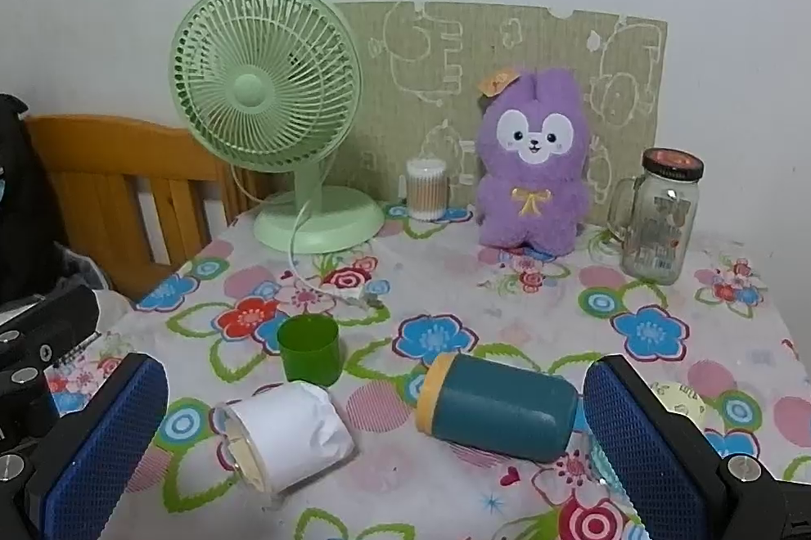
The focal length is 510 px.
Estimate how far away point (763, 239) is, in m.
0.578
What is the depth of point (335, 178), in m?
0.767
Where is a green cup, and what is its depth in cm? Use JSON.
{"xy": [307, 340], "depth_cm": 42.5}
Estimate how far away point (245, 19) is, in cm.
47.3
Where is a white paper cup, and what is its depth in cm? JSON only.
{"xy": [289, 433], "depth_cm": 29.2}
